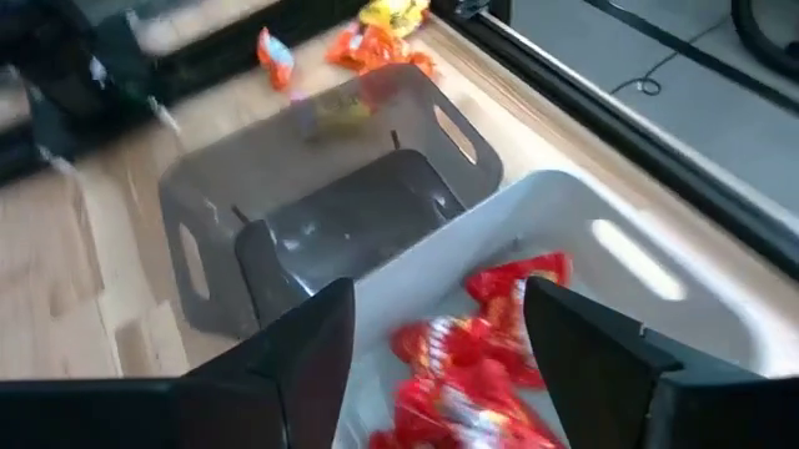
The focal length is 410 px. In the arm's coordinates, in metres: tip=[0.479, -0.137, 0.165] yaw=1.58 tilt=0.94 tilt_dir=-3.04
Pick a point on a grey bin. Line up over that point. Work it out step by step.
Grey bin: pixel (301, 201)
Going straight down, the gripper lands at: (456, 388)
Error right in the image ≈ -0.122 m
Error up in the image ≈ 0.159 m
Image right, in the arm's axes = (cos(yaw), sin(yaw)) = (cos(1.58), sin(1.58)) = (-0.009, 1.000)
Image up, in the arm's axes = (-sin(yaw), cos(yaw)) = (-1.000, -0.009)
Move = error right * image right + error up * image up = -0.122 * (-0.009, 1.000) + 0.159 * (-1.000, -0.009) = (-0.158, -0.123) m
Target = tip + move = (0.479, -0.137) + (-0.158, -0.123) = (0.321, -0.260) m
Distance to move = sqrt((-0.158)^2 + (-0.123)^2) = 0.200 m
Lined up already (within 0.02 m)? 0.200 >= 0.02, so no
